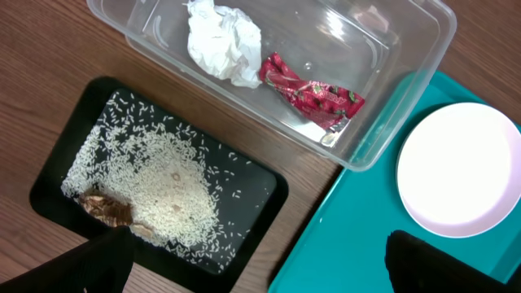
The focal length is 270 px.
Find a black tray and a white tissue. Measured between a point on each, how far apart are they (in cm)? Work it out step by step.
Black tray: at (252, 212), depth ≈ 36.6 cm
White tissue: at (225, 32), depth ≈ 30.5 cm
Difference across the image ≈ 22.3 cm
Depth difference = 36.6 − 30.5 = 6.1 cm
Total distance = √(difference across the image² + depth difference²) = √(22.3² + 6.1²) = 23.1 cm
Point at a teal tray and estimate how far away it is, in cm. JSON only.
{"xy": [334, 264], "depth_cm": 37.9}
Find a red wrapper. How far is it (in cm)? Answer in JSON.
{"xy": [326, 102], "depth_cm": 30.8}
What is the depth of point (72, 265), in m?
0.065
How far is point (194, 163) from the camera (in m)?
0.353
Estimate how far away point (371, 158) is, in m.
0.266
